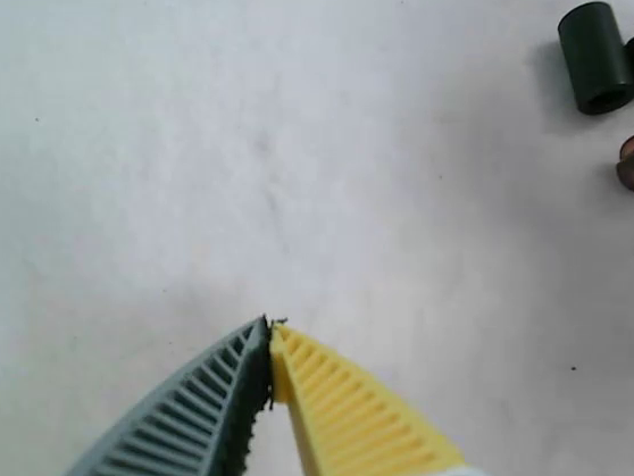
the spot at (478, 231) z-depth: 165 mm
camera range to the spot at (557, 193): 165 mm
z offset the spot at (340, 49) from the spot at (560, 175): 25 mm
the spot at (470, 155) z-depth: 173 mm
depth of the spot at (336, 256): 166 mm
